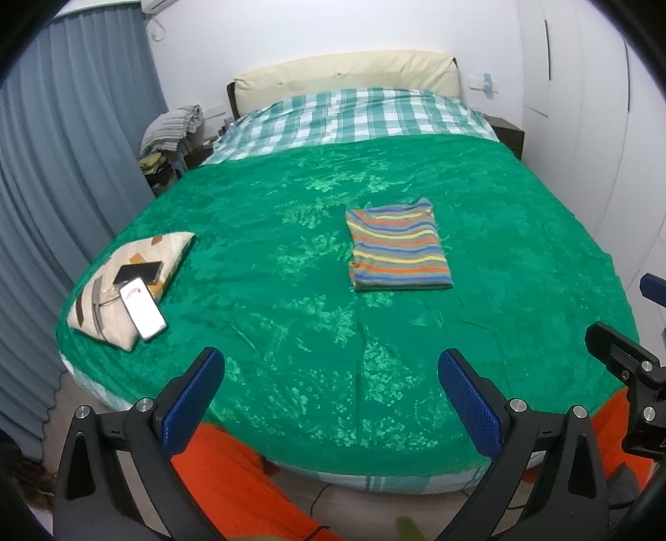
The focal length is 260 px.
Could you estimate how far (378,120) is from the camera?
1.220 metres

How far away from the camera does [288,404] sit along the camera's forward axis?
32.9 cm

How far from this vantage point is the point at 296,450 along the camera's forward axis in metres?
0.291

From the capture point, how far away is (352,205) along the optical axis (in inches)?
25.95

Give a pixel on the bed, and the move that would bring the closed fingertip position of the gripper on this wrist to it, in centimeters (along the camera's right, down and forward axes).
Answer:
(291, 291), offset (-6.8, -0.4, 34.6)

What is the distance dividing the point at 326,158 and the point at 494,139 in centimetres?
92.3

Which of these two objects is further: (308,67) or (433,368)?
(308,67)

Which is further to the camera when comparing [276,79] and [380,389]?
[276,79]

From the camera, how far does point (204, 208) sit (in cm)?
82.2

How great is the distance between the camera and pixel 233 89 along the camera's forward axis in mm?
1545

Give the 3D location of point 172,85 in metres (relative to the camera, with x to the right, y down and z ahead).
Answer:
(-1.454, -1.775, 1.568)

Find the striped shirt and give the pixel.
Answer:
[398, 250]

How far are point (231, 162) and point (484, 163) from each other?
3.877ft

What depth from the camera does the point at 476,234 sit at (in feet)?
1.681

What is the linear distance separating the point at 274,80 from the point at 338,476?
82.11 inches

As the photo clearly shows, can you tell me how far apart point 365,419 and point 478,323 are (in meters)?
0.236

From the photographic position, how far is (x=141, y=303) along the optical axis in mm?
462

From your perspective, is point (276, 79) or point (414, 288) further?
point (276, 79)

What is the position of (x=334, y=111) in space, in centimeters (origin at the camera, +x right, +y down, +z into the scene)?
(3.4, -98.8, 132.6)
